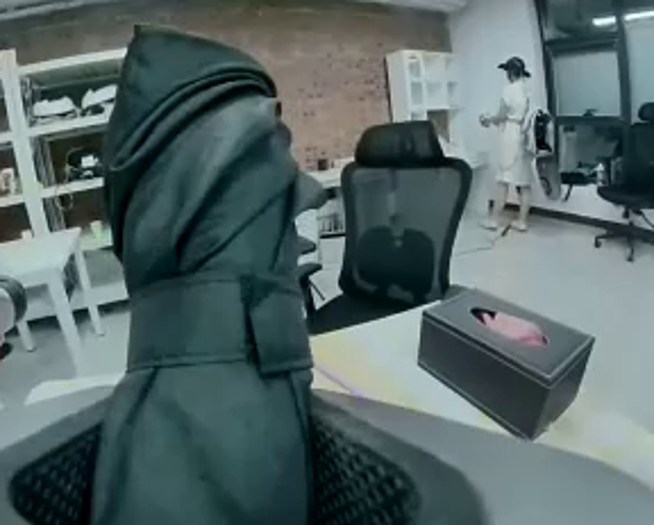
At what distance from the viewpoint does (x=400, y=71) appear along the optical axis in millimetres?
3652

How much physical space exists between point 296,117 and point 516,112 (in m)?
2.266

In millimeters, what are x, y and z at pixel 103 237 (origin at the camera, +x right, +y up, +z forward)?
(-1641, 160, 2171)

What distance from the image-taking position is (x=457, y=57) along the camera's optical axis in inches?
165.39

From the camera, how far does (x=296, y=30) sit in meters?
3.095

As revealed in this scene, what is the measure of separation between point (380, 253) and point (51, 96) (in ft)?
9.103

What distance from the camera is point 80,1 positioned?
72.31 inches

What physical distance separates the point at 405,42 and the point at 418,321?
4309 millimetres

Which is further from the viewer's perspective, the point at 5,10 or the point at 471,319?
the point at 5,10

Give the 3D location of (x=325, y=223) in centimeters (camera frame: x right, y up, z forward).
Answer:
(-0.5, 40.8, 370.4)

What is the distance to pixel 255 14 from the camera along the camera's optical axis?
282.4 centimetres

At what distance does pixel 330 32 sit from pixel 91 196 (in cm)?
299.9

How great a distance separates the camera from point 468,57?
13.483 feet

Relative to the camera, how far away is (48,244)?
1474mm

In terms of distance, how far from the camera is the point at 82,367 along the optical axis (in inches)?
55.69

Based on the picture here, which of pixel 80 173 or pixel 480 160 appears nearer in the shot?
pixel 80 173

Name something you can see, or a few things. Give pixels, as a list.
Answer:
- umbrella (200,326)

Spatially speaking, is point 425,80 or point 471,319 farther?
point 425,80
